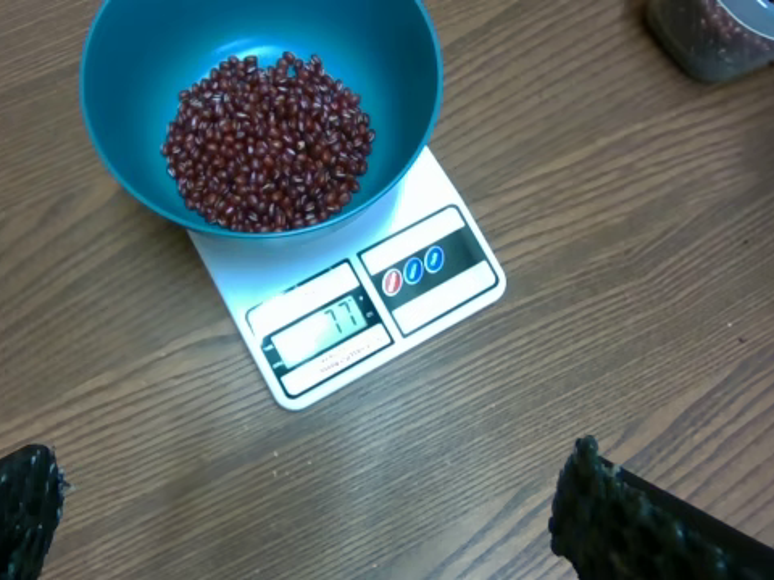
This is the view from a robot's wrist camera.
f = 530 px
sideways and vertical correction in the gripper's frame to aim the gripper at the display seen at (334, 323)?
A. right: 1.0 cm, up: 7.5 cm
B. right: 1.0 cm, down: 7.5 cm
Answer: B
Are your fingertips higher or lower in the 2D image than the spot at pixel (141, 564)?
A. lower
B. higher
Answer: B
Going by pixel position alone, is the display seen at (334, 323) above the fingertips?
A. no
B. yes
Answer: B
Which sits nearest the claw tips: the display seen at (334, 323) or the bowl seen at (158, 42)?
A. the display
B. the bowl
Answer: A
